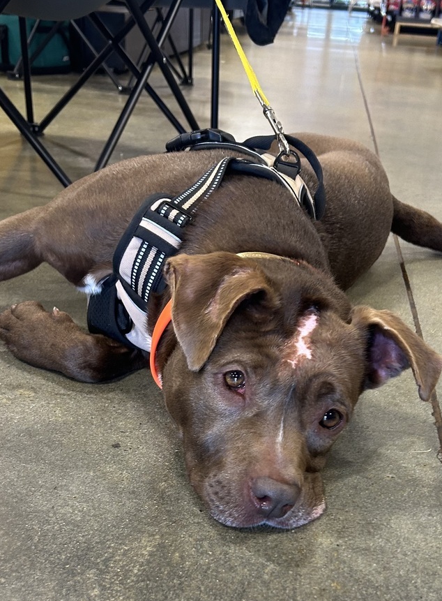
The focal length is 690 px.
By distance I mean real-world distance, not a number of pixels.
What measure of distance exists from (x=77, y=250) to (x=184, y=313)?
66cm

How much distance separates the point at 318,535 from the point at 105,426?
0.62m

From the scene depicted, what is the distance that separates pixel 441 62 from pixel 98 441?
10.6m

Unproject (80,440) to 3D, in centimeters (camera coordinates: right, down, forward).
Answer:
(-36, 36, 176)

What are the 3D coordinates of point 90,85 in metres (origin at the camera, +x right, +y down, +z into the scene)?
(-1.21, -1.99, 6.37)

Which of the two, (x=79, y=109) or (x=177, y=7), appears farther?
(x=79, y=109)

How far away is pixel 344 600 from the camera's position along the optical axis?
1393 mm

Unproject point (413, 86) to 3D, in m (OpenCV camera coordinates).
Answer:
(2.26, -2.51, 8.06)

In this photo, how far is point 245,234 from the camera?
1.85m

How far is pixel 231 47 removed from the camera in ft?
35.1

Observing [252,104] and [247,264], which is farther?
[252,104]

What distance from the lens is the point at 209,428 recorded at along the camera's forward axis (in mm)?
1547

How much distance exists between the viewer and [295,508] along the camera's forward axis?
4.89ft

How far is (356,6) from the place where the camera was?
78.3 ft

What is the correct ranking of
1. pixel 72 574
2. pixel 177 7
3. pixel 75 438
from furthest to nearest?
pixel 177 7
pixel 75 438
pixel 72 574

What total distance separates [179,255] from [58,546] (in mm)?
674

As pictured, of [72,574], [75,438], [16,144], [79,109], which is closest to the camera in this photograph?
[72,574]

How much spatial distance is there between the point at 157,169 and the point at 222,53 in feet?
28.4

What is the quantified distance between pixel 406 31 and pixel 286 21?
290cm

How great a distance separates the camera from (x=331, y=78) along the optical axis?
27.2ft

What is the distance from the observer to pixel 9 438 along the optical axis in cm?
173

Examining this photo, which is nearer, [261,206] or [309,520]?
[309,520]

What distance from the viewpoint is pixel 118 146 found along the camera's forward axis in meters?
4.44
